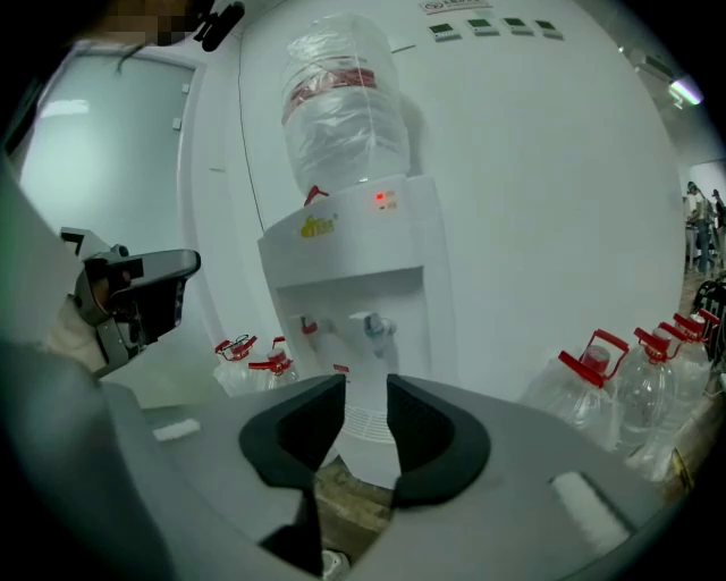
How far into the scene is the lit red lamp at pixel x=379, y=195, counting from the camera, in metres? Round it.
Approximately 0.17 m.
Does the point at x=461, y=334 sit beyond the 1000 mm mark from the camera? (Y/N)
N
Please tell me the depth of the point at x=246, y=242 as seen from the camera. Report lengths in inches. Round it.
Looks like 29 in.
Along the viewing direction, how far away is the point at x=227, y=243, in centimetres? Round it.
Depth: 73 cm.
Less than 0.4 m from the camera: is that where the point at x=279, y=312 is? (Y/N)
Y
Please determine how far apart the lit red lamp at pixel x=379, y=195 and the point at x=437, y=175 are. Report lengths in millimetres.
Somewhere around 315 mm.
